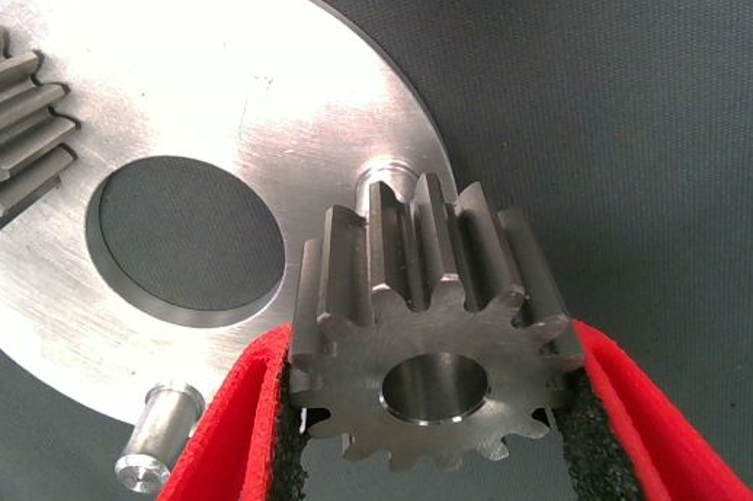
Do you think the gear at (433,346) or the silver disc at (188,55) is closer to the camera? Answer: gear
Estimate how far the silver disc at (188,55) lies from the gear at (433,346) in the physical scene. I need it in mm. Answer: 82
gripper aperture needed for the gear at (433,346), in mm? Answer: 38
